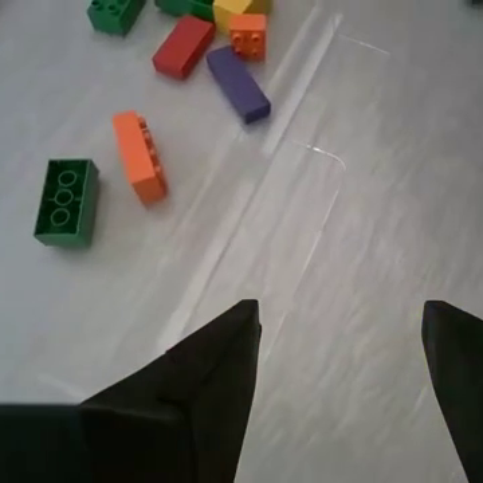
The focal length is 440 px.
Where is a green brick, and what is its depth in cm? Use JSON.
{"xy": [65, 201], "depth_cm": 32.3}
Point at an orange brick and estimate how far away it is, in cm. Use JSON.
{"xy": [138, 156], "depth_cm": 31.9}
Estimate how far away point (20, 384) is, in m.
0.288
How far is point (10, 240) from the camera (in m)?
0.324
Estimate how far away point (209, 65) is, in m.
0.377
